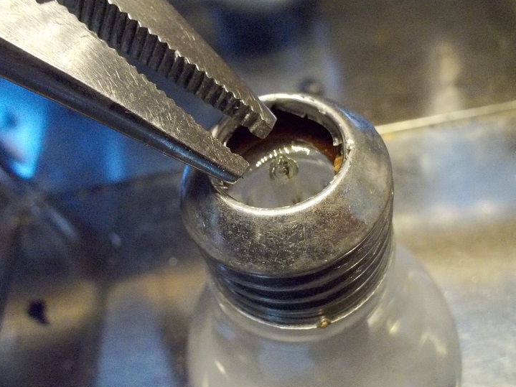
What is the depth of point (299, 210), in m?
0.052
